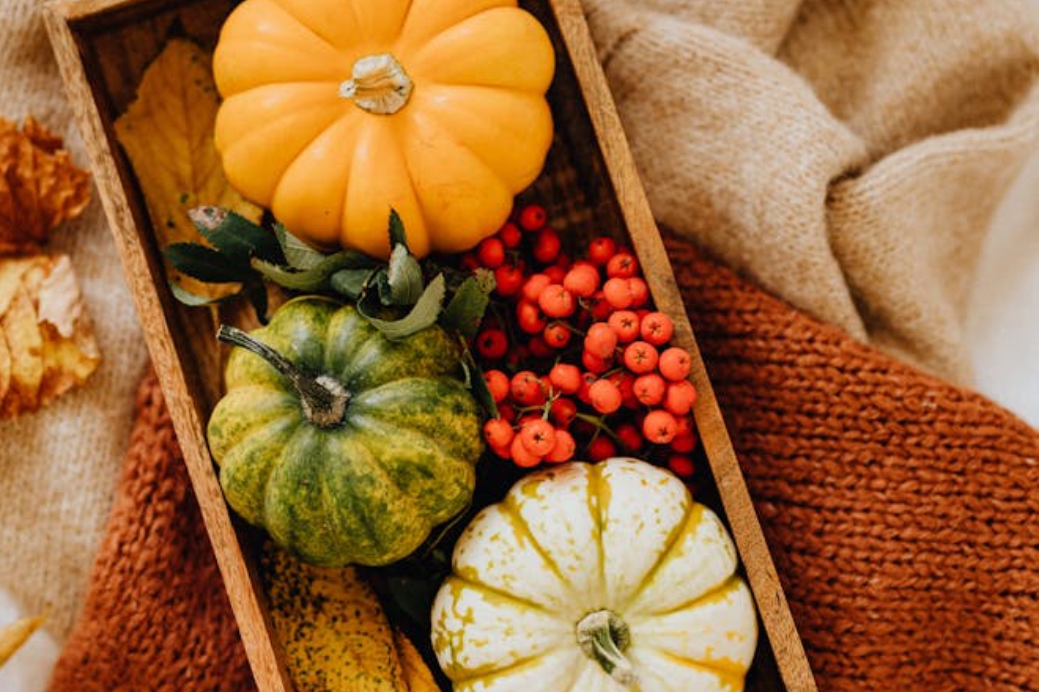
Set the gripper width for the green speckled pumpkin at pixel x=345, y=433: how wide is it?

7.1 centimetres

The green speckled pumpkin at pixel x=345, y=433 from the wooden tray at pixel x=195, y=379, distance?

7.9 centimetres

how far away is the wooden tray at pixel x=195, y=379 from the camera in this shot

56.4 centimetres

